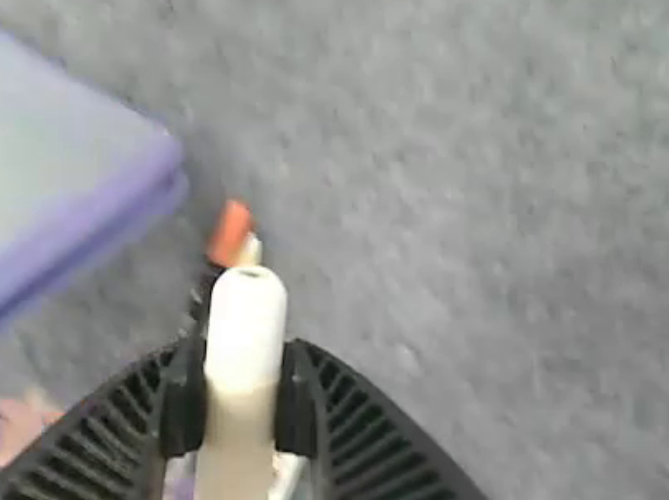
Could you check if the point at (626, 5) is closer to the camera than 20 centimeters? Reply YES or NO. -> NO
Tell me the distance from the viewpoint to the point at (597, 410). (Unit: centimetres) -> 29.9 centimeters
For this image, determine the depth of the point at (635, 340). (Unit: centimetres) -> 30.6 centimeters
camera to the point at (557, 182) distance pls
(Unit: centimetres) -> 32.0 centimeters
what is distance of the point at (630, 99) to the camera
(Unit: centimetres) -> 33.0 centimeters
